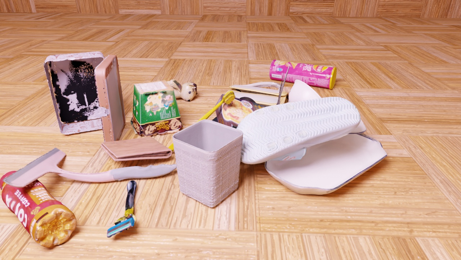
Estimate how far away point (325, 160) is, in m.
0.63
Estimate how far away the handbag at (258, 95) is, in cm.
90.5
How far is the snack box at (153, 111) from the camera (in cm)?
79.8
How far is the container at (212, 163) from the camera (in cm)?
56.1
